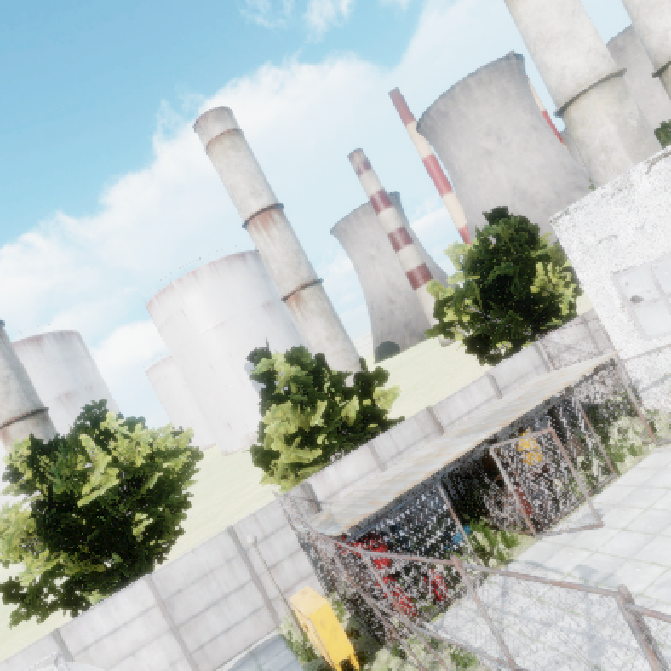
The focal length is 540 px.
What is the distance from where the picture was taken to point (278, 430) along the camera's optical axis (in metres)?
20.2

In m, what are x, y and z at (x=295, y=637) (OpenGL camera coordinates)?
(-1.23, -9.19, -15.91)

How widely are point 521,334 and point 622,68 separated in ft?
38.7

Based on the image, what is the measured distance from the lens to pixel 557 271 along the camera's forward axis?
2461 cm

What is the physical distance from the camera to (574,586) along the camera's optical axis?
526 centimetres

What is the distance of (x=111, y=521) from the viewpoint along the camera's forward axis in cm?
2030

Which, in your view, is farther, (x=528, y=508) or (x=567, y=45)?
(x=567, y=45)

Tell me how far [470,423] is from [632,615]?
13830mm

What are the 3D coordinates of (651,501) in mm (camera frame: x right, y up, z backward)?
(8143, -4355, -14080)

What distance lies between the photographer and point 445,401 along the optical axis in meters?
21.1

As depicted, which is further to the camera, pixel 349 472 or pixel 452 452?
pixel 349 472

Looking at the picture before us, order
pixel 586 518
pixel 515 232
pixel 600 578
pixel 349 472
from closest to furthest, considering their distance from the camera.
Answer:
pixel 600 578, pixel 586 518, pixel 349 472, pixel 515 232

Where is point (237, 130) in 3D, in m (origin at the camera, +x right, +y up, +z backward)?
(-12.62, 25.78, -70.75)

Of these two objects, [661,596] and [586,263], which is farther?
[586,263]

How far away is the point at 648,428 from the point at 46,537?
20057 mm

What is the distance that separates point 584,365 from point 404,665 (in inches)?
424

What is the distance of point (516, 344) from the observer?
85.5 feet

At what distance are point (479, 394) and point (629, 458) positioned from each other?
614 cm

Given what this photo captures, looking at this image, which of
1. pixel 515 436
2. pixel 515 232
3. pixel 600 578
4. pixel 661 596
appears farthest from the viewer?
pixel 515 232

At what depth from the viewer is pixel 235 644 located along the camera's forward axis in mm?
17012

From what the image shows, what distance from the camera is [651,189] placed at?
54.6ft

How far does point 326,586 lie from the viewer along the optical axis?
57.4ft

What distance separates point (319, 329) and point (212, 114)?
3013 centimetres
